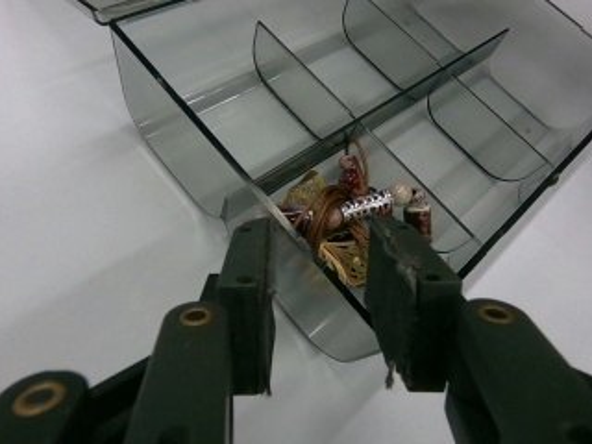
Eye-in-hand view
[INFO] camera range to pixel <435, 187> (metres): 0.179
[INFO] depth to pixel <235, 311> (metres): 0.063
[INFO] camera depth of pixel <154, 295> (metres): 0.130
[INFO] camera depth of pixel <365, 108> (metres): 0.191
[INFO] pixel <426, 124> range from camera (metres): 0.194
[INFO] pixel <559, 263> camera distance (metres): 0.178
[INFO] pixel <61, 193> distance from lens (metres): 0.137
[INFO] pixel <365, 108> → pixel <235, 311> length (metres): 0.151
